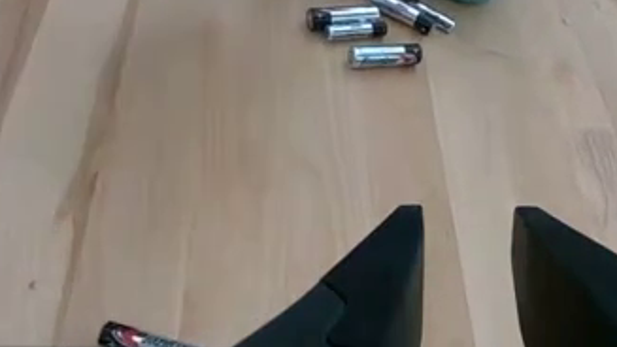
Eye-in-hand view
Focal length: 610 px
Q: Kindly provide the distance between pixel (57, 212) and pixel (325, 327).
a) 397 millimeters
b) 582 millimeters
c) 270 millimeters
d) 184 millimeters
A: c)
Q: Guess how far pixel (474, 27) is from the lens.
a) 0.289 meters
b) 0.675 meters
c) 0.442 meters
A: c)
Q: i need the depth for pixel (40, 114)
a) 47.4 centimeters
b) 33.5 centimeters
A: b)
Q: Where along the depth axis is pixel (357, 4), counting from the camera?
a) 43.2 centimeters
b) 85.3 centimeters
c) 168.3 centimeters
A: a)
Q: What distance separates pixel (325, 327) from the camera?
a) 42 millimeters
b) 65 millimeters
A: b)
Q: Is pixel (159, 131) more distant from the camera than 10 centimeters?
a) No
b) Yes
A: b)
